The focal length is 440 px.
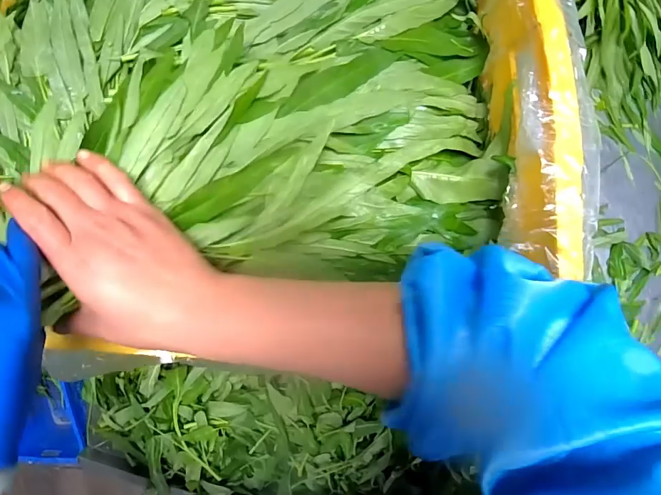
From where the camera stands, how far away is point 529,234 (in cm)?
28.8

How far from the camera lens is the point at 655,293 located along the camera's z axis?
0.54 metres

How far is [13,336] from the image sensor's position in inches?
6.81

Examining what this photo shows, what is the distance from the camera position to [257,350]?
0.787 ft

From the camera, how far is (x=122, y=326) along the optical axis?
0.777 ft

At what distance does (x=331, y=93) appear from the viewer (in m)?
0.37

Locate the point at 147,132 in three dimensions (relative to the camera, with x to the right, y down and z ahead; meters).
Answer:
(-0.127, -0.086, 0.288)

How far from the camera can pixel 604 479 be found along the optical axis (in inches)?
6.16

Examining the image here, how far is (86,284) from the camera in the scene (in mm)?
228

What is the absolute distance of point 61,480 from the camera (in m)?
1.44

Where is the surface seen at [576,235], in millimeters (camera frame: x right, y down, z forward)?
(175, -15, 278)
